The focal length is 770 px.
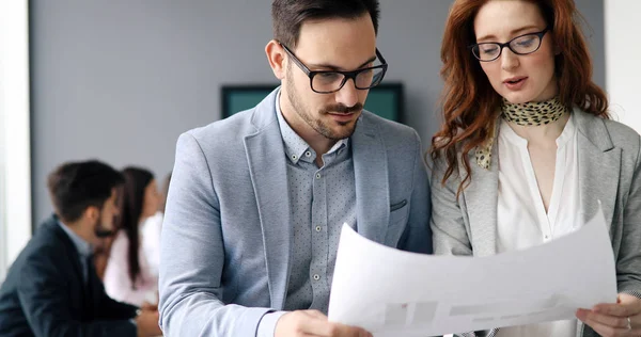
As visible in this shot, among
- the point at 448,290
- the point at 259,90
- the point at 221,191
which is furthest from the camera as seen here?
the point at 259,90

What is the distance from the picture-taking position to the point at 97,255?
333 centimetres

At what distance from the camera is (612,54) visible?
3027mm

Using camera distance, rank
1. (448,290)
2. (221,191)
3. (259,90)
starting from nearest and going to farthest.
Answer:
1. (448,290)
2. (221,191)
3. (259,90)

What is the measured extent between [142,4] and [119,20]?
19 centimetres

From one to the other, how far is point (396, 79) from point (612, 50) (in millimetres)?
2001

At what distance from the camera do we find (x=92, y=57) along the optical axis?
16.5 feet

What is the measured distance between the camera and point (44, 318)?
276cm

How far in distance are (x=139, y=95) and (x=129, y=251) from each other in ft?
5.62

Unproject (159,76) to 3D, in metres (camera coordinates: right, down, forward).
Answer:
(-1.05, -0.60, 5.00)

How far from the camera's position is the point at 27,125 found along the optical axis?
4969 millimetres

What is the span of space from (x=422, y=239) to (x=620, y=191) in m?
0.43

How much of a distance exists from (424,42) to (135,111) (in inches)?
76.1

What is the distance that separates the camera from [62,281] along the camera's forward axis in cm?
283

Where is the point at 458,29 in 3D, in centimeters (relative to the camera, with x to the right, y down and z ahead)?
(30, -31, 168)

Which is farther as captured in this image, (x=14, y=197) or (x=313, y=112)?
(x=14, y=197)

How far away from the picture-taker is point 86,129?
198 inches

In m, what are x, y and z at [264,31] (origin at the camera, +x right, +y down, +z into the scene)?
(-0.36, -0.89, 4.97)

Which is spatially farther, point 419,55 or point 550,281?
point 419,55

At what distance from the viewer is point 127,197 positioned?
3777 millimetres

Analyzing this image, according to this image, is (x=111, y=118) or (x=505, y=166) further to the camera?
(x=111, y=118)

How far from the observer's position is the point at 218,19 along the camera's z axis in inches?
196

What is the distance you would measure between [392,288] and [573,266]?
30cm
